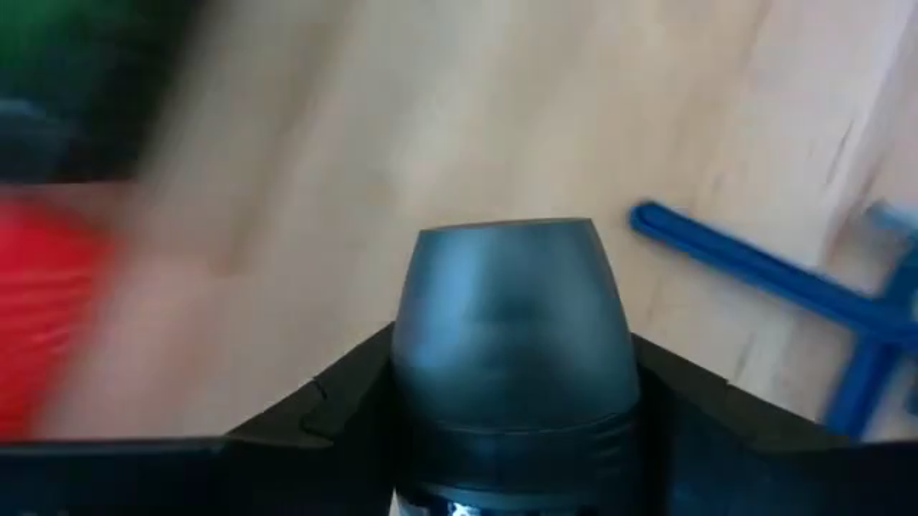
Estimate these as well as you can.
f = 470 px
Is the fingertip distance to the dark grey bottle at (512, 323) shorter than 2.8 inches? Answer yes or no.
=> yes
